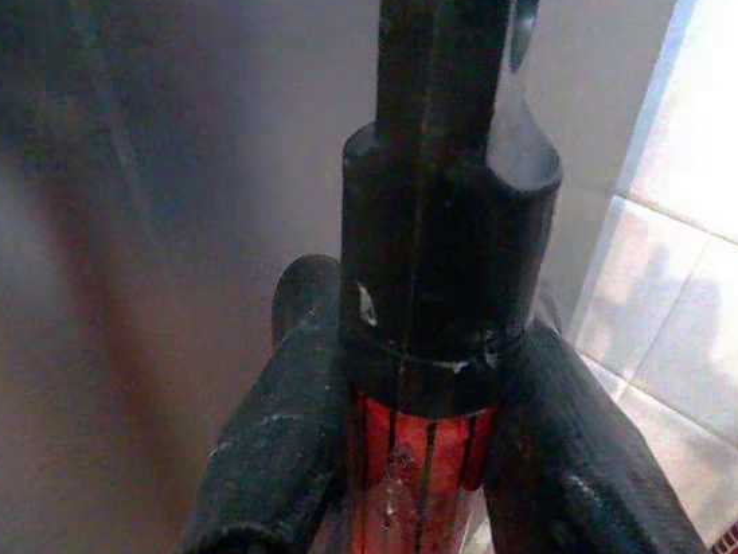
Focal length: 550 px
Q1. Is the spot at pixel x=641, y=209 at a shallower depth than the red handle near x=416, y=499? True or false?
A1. False

